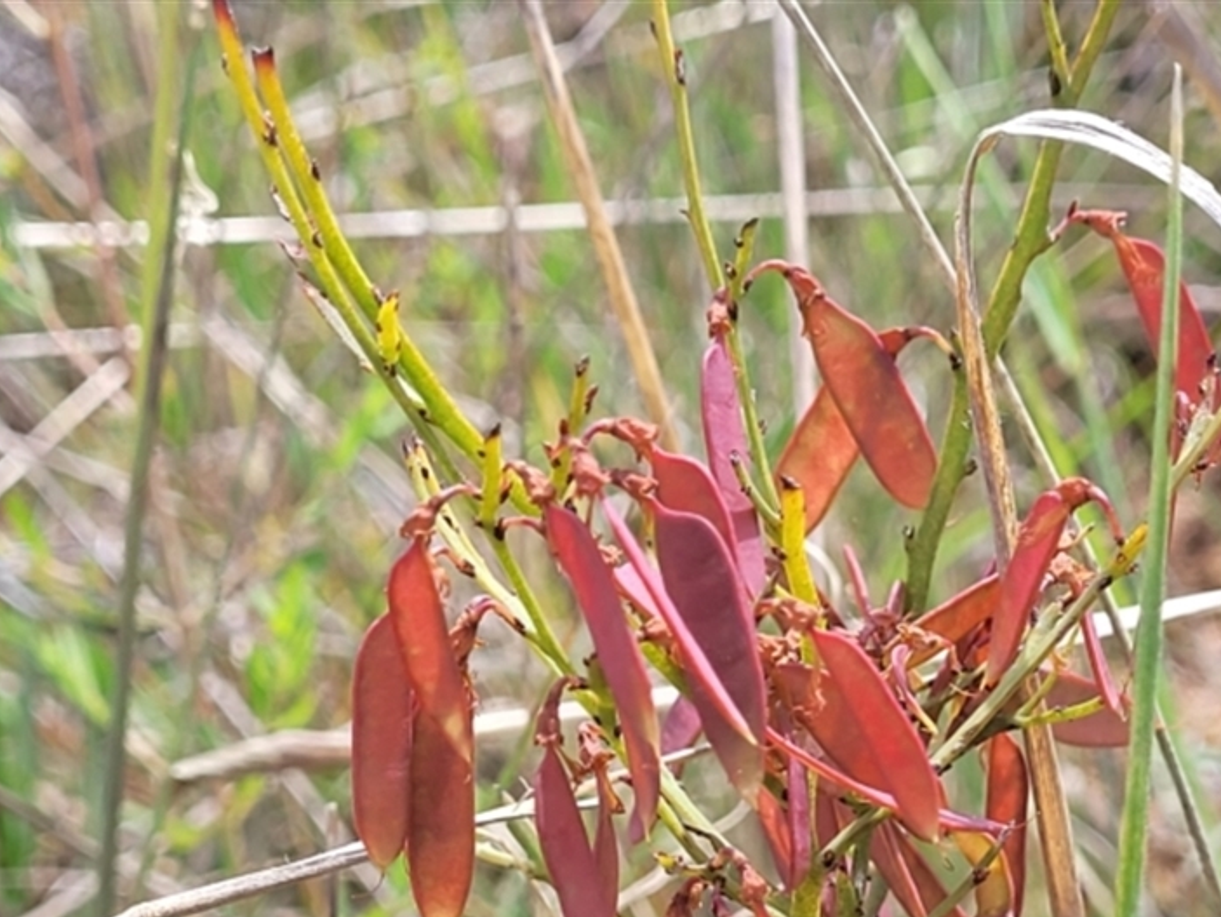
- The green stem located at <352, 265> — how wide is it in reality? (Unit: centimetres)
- 0.3 cm
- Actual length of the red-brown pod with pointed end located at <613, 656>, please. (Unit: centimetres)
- 2.6 cm
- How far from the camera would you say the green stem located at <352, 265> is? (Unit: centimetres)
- 24.1 cm
